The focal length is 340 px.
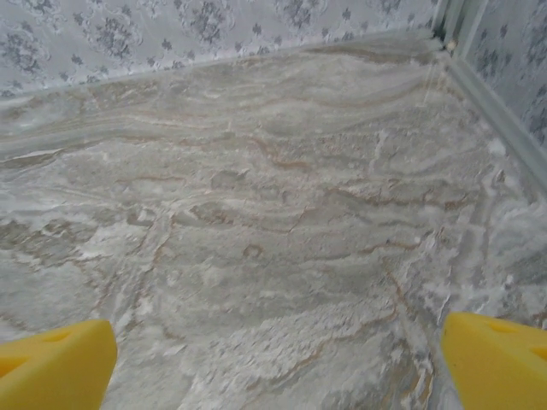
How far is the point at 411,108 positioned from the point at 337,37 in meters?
0.145

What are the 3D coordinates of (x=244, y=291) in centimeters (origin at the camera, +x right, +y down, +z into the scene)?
(-2.2, 6.2, 23.8)

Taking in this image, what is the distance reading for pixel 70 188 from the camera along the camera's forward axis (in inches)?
12.16

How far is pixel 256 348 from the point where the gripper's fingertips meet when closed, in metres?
0.135

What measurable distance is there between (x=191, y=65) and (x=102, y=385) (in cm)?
38.7

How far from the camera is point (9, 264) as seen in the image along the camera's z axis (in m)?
0.268

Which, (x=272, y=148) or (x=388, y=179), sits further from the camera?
(x=272, y=148)

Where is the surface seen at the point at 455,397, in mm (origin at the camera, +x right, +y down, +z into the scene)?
(103, 111, 190)

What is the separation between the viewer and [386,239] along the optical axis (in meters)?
0.251

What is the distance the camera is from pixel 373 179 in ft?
0.931

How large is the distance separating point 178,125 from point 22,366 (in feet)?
0.999

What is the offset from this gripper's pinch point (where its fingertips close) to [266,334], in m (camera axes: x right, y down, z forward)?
(-0.007, 0.050, 0.126)

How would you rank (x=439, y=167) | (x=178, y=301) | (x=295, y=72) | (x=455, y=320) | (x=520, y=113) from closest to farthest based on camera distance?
(x=455, y=320) < (x=178, y=301) < (x=439, y=167) < (x=520, y=113) < (x=295, y=72)

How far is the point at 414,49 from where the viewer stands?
0.388 meters

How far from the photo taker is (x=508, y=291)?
8.69 inches

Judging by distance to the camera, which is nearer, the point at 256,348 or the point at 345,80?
the point at 256,348

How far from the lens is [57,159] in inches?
13.09

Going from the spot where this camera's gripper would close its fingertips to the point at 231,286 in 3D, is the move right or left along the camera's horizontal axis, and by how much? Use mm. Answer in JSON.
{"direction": "left", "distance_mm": 33}

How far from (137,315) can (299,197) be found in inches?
5.98

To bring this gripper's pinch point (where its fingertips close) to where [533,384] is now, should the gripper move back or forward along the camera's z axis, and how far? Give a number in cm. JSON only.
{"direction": "back", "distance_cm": 3.0}

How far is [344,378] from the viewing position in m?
0.200

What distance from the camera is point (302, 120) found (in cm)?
33.4

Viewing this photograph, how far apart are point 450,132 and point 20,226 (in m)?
0.395

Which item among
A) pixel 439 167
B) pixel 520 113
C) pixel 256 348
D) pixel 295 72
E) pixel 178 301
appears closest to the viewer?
pixel 256 348

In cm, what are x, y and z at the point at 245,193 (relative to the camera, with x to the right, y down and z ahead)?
(-2.5, -1.0, 28.8)

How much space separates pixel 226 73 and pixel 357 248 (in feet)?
0.857

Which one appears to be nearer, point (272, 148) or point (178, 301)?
point (178, 301)
